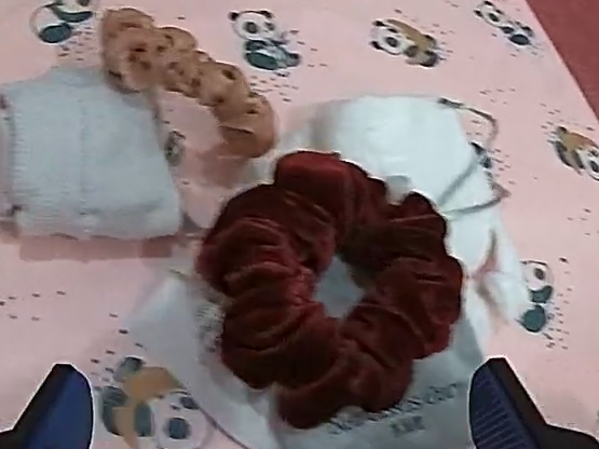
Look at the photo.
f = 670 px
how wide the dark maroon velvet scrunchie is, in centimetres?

6.7

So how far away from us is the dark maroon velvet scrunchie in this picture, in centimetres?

17.6

